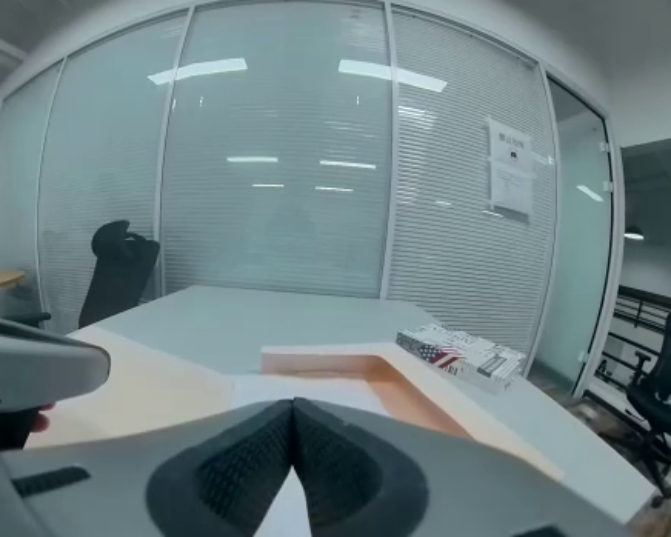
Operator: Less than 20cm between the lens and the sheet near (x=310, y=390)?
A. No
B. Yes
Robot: A.
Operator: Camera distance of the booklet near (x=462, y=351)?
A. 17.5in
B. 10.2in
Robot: A.
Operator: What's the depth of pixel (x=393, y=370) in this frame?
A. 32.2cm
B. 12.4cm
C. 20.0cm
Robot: A.
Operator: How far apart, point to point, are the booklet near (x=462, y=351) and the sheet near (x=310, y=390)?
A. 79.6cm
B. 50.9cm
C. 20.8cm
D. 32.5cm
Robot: D.
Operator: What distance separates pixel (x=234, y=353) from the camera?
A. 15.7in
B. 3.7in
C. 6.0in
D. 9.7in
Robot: A.
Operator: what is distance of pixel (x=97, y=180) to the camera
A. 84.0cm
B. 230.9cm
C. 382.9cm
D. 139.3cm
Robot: A.
